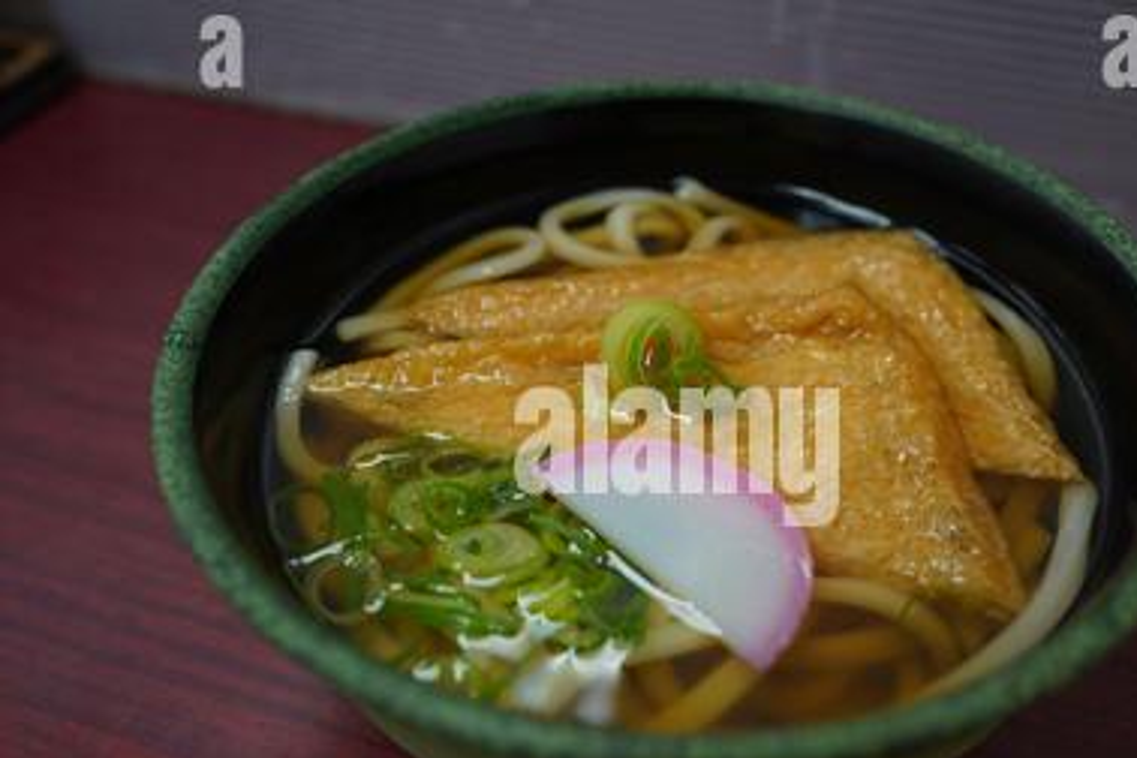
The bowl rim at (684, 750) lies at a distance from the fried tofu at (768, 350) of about 121 mm.
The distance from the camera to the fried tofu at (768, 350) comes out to 367 mm.
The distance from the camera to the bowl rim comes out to 265 mm.
